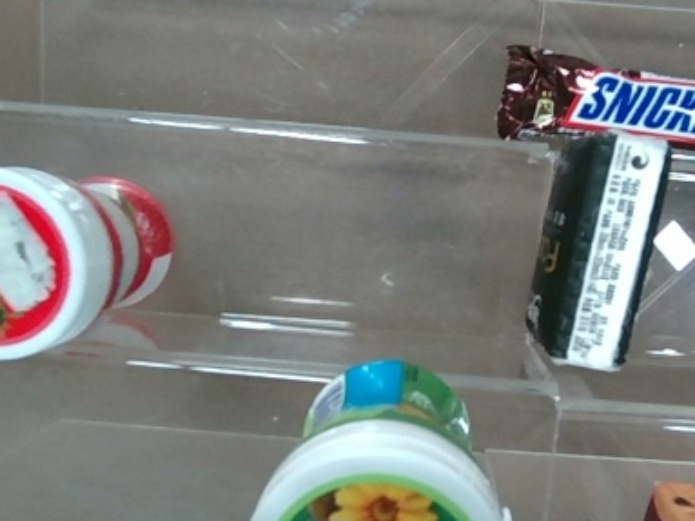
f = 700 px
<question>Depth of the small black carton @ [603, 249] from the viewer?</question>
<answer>0.215m</answer>
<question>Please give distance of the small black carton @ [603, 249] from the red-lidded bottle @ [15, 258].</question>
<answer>0.172m</answer>
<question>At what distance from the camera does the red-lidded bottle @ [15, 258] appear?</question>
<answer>0.200m</answer>
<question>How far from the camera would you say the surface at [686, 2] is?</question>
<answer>0.340m</answer>
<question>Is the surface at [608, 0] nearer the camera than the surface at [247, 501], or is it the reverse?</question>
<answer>the surface at [247, 501]</answer>
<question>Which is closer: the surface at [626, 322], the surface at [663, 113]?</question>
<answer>the surface at [626, 322]</answer>
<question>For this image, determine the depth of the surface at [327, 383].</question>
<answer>0.228m</answer>
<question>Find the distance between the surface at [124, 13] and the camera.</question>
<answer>0.363m</answer>
